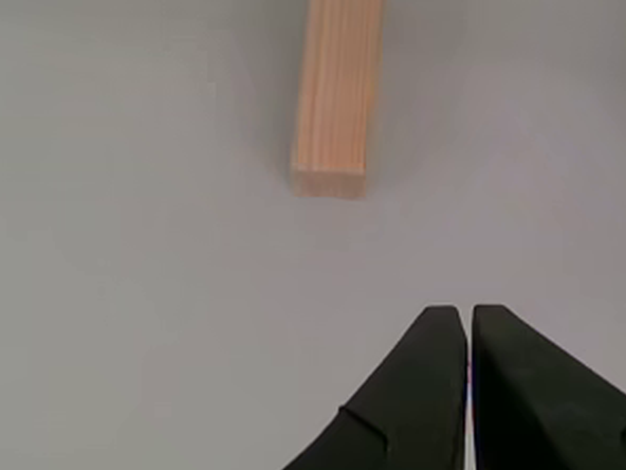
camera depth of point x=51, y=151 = 45.1cm
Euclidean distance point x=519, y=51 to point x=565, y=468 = 41.9cm
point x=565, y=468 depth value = 6.4cm
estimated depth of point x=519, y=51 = 45.4cm
